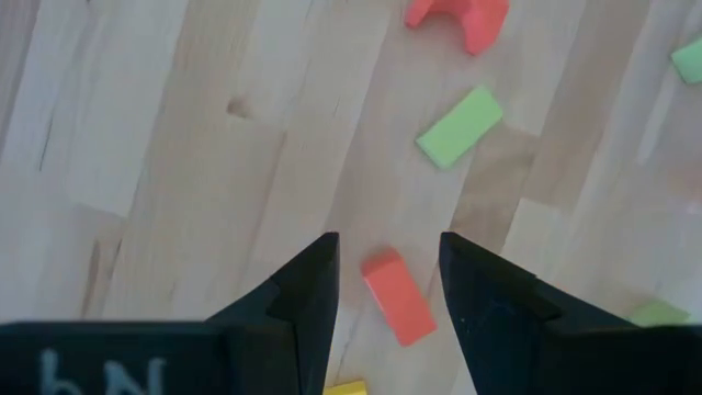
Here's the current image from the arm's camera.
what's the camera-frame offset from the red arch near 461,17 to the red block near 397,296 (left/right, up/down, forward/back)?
4.7 cm left; 20.1 cm down; 0.5 cm back.

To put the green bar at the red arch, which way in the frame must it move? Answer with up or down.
Up.

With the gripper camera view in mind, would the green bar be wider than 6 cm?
No.

